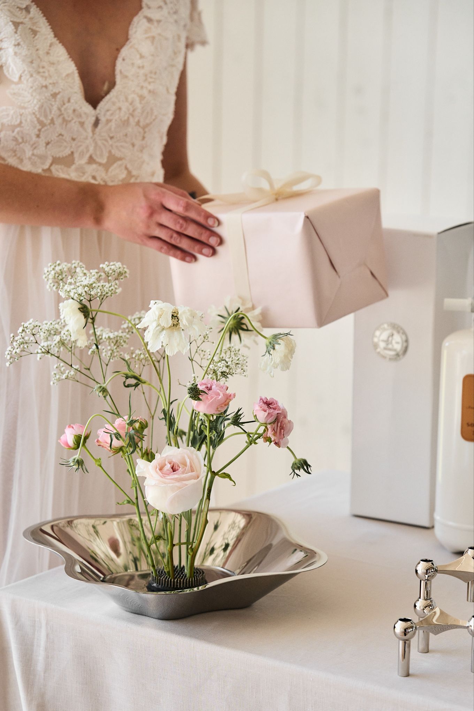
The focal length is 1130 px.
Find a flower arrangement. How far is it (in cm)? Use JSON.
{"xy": [179, 418], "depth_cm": 118.8}
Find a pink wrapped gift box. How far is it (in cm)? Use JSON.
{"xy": [294, 259], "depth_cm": 135.9}
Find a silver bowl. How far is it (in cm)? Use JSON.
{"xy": [222, 557], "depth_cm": 133.5}
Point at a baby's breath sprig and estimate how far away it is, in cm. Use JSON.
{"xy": [84, 280], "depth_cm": 117.7}
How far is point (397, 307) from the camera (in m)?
1.597
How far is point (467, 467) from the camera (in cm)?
141.8
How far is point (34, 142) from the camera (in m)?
1.637
